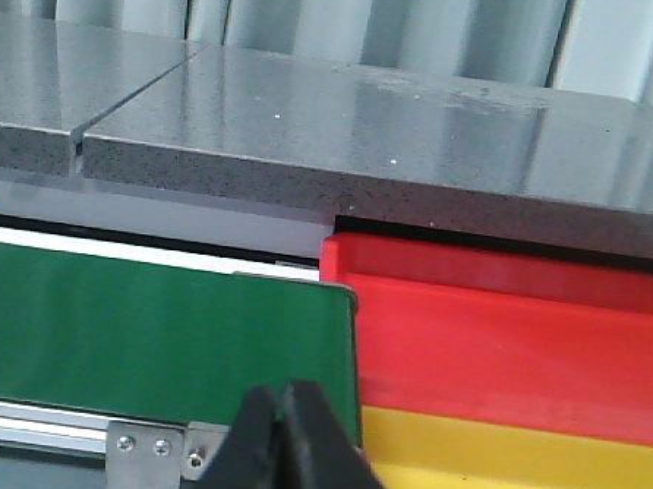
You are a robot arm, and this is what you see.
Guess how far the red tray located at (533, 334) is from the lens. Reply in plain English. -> Judging by eye, the red tray located at (533, 334) is 0.573 metres from the camera.
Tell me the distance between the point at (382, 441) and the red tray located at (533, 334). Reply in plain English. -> The distance separating the point at (382, 441) and the red tray located at (533, 334) is roughly 0.214 metres.
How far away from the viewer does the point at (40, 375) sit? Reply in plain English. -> Judging by eye, the point at (40, 375) is 0.320 metres from the camera.
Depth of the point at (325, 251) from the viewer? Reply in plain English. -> The camera is separated from the point at (325, 251) by 0.601 metres.
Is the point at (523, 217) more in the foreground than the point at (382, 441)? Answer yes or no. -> No
